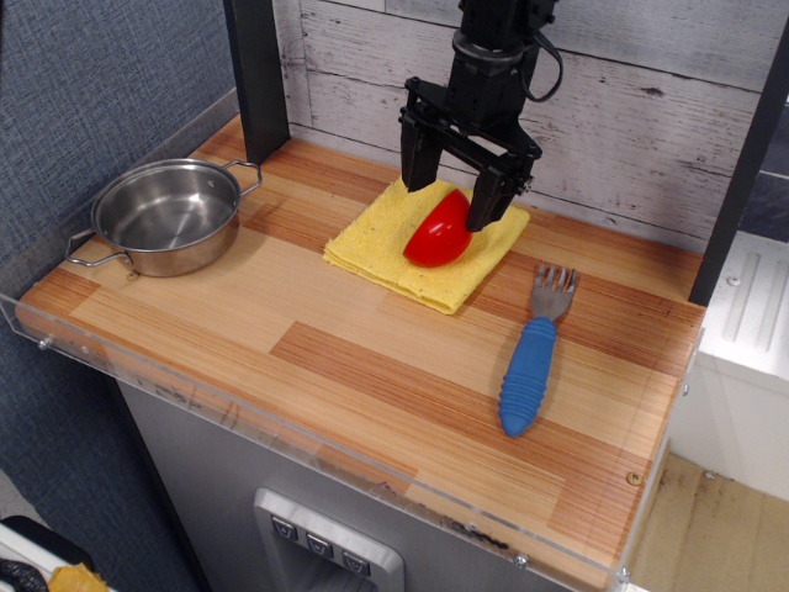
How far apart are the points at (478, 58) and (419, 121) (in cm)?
7.2
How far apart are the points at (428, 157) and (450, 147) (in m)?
0.03
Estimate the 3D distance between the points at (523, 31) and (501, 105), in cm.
4.8
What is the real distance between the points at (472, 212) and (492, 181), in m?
0.03
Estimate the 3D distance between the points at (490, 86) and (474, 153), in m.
0.05
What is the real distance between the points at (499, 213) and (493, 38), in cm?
11.5
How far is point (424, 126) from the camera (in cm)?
46.7
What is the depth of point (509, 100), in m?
0.44
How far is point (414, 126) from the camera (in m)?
0.47
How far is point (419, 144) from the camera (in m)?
0.47
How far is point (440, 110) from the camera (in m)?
0.45
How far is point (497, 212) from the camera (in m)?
0.48
